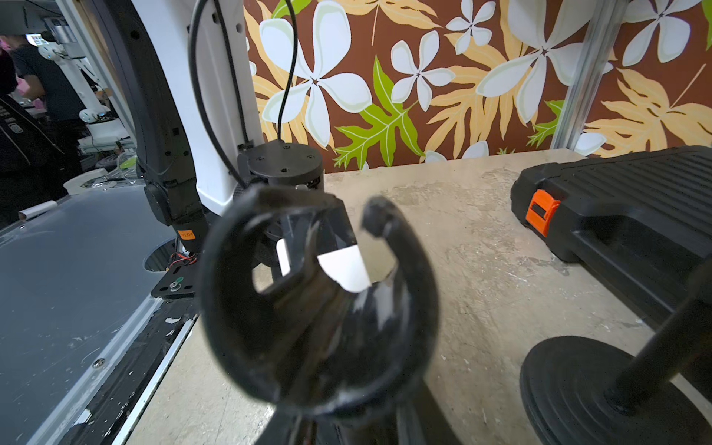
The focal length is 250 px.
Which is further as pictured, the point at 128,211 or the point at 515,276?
the point at 128,211

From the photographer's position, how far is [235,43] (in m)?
0.17

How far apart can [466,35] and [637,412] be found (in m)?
0.60

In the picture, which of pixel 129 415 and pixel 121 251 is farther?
pixel 121 251

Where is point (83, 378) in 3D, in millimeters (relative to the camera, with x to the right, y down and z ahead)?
(-281, 151, 259)

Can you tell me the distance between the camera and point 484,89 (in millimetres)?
578

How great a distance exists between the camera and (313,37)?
0.52m

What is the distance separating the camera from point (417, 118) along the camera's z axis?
61.0cm

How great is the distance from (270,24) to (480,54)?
44.6cm

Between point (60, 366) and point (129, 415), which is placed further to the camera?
point (60, 366)

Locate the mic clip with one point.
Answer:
(320, 301)

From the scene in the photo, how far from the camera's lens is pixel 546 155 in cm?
58.0

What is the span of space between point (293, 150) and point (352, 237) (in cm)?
13.0

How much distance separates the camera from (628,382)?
0.16m

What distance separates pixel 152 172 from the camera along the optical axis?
0.29 m

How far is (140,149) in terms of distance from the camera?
276 mm

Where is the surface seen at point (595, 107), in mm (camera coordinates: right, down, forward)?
(538, -240, 557)

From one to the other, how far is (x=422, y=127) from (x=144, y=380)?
647 mm
